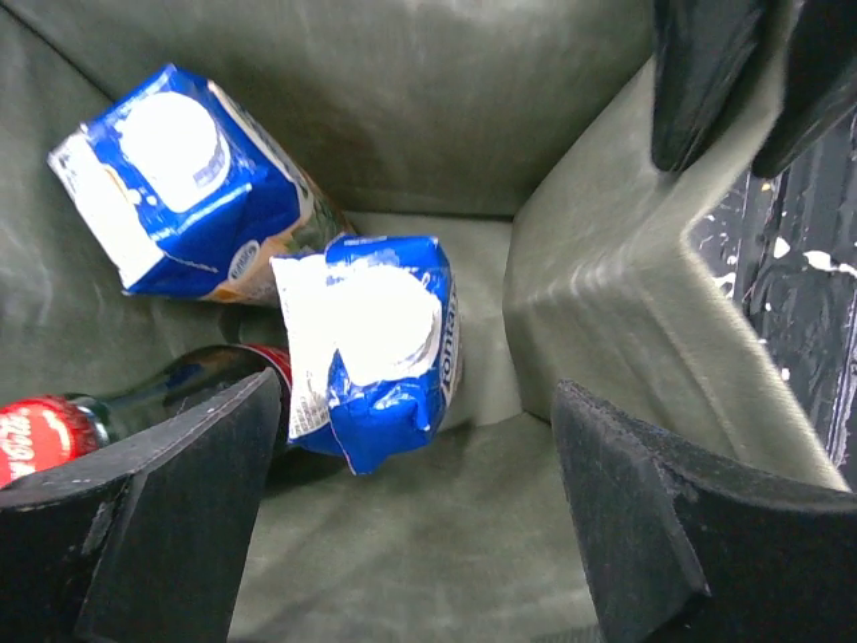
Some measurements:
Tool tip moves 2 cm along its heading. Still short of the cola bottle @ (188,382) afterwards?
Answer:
Yes
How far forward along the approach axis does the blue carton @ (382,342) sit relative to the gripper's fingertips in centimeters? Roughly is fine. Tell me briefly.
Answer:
Close to 2 cm.
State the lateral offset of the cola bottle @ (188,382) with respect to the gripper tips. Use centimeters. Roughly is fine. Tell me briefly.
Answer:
9 cm to the left, approximately.
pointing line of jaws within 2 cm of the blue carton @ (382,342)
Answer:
Yes
